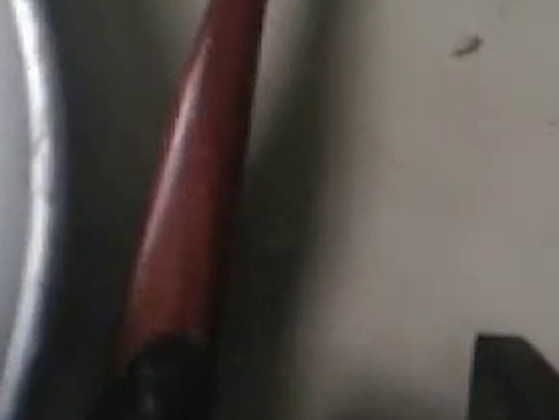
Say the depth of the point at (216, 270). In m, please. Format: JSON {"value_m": 0.13}
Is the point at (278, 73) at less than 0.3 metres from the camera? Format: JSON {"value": true}
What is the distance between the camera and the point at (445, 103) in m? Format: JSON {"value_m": 0.14}
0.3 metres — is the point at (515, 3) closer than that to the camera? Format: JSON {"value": true}
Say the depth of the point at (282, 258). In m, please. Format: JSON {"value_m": 0.14}
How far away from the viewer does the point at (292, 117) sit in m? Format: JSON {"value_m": 0.14}
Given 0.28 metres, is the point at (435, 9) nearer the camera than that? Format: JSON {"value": true}
